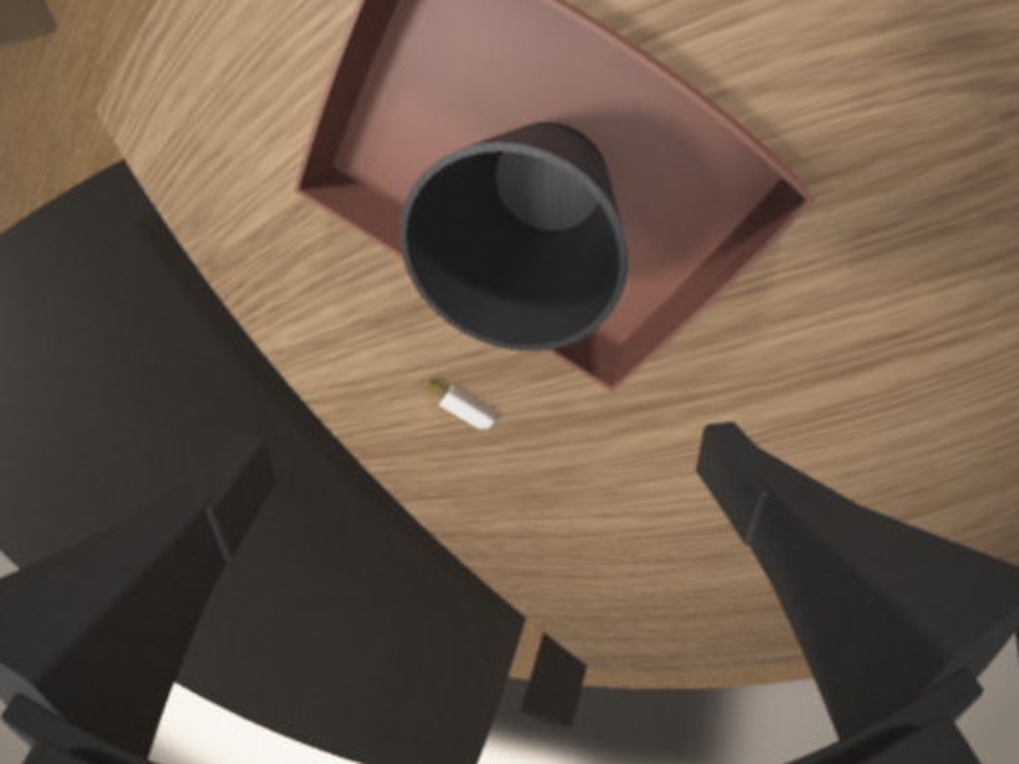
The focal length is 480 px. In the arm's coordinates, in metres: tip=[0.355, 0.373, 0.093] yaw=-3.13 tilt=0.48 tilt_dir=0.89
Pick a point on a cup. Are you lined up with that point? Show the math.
Cup: at (517, 238)
Going straight down, the gripper lands at: (581, 195)
Gap right in the picture ~ -0.029 m
Gap up in the picture ~ -0.023 m
Picture right, in the arm's axes = (cos(yaw), sin(yaw)) = (cos(-3.13), sin(-3.13)) = (-1.000, -0.012)
Picture up, in the arm's axes = (-sin(yaw), cos(yaw)) = (0.012, -1.000)
Move = gap right * picture right + gap up * picture up = -0.029 * (-1.000, -0.012) + (-0.023) * (0.012, -1.000) = (0.029, 0.023) m
Goal = tip + move = (0.355, 0.373) + (0.029, 0.023) = (0.384, 0.396) m
Distance to move = sqrt(0.029**2 + 0.023**2) = 0.037 m
Lined up (within 0.02 m)? 0.037 >= 0.02, so no
